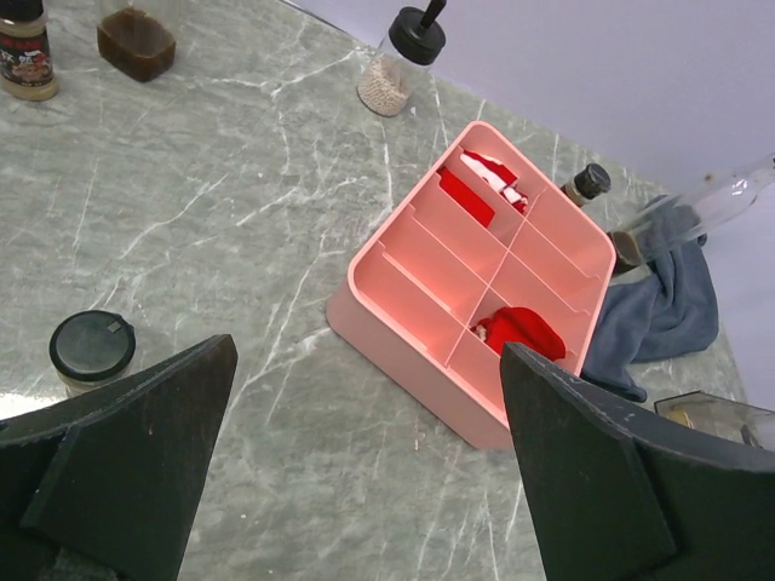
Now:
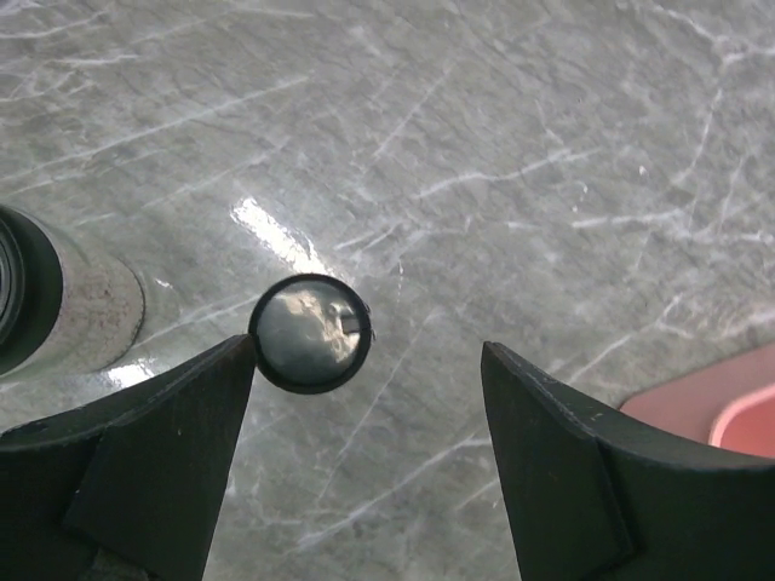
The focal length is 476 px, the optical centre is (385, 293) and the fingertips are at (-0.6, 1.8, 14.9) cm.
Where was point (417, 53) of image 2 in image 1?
[65, 168]
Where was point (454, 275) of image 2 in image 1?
[178, 290]
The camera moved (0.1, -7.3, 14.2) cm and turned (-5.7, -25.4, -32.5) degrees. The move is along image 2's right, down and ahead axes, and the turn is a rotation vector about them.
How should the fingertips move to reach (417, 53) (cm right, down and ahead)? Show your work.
Match in image 1: (65, 168)
Lens distortion: small
Without the rotation = (65, 168) rotated by (5.7, 25.4, 32.5) degrees = (410, 53)
Parallax in x = 410 − 417 = -7 px, too small to triangulate
Estimated depth ≈ 29.0 cm
Right of the camera ≈ 1.9 cm
Down from the camera ≈ -14.8 cm
From the fingertips = (right, down, depth) − fingertips = (1.9, -14.8, 29.0) − (-0.6, 1.8, 14.9) = (2.5, -16.6, 14.1) cm
Would the fingertips close on that exact spot? no
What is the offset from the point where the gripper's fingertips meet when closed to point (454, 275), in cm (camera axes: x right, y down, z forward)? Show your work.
Match in image 1: (178, 290)
Lens distortion: small
Without the rotation = (178, 290) rotated by (5.7, 25.4, 32.5) degrees = (433, 199)
Parallax in y = 199 − 275 = -76 px
Pixels from centre = 199 − 293 = -94 px
Depth = (focal length × move down − pixels from centre × move ahead) / parallax = (476 × (-7.3) − (-94) × 14.2) / (-76) = (-3474.8 − (-1334.8)) / (-76) = -2140 / (-76) = 28.2 cm
Right of the camera = (x − centre x) × depth / focal length = (454 − 385) × 28.2 / 476 = 4.1 cm
Down from the camera = (y − centre y) × depth / focal length = (275 − 293) × 28.2 / 476 = -1.1 cm
From the fingertips = (right, down, depth) − fingertips = (4.1, -1.1, 28.2) − (-0.6, 1.8, 14.9) = (4.7, -2.9, 13.3) cm
Would the fingertips close on that exact spot? no
